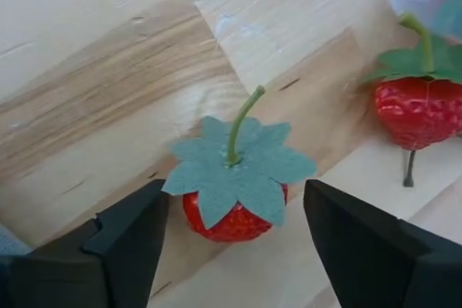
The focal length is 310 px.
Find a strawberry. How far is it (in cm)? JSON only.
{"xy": [428, 89], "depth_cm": 10.5}
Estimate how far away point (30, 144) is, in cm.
9.8
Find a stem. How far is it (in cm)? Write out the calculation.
Pixel: (409, 22)
Edge pixels: (407, 13), (433, 65)
Size in pixels = √((433 − 407)² + (65 − 13)²) = 58 px
Real size ≈ 2.0 cm
Distance = focal length × real size / size in pixels = 310 × 2.0 / 58 = 10.7 cm
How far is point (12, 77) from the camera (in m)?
0.094
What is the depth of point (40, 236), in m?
0.103
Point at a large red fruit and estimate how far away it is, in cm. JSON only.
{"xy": [428, 109], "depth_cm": 10.6}
